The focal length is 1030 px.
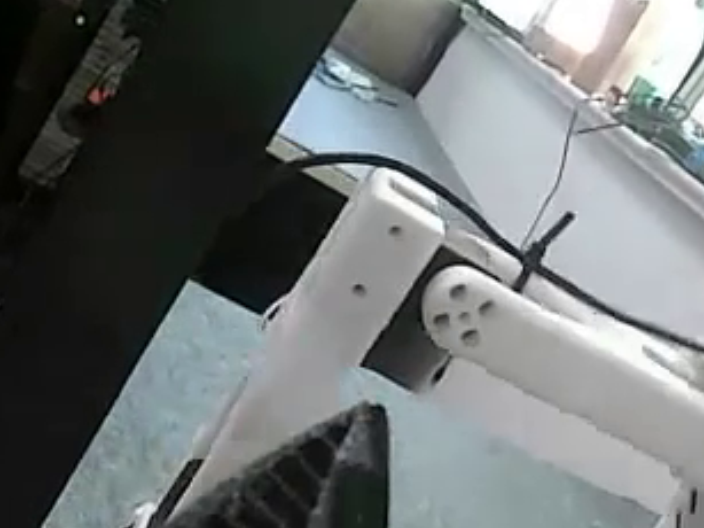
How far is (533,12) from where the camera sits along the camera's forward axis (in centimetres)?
231.0

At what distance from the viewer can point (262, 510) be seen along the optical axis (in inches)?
4.27

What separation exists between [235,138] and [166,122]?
0.011m

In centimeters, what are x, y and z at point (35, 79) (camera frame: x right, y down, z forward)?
(-52.6, -31.1, 180.6)

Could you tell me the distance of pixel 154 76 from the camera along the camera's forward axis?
0.169 m

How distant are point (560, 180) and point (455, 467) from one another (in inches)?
35.98

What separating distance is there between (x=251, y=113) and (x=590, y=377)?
16.6cm

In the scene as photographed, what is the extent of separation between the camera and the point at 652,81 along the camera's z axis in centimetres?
159.2

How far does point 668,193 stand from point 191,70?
3.906 feet

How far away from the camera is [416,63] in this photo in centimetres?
267.8

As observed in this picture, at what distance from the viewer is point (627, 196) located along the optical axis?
1379 millimetres

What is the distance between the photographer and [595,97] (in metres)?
1.742

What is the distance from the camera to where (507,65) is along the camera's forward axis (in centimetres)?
222.4

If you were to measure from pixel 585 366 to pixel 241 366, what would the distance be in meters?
0.480

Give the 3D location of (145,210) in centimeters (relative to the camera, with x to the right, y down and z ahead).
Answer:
(-3.4, -0.9, 17.6)

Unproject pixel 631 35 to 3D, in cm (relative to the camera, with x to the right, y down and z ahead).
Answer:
(49.0, -40.2, 176.8)

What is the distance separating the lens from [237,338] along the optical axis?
79.3 cm
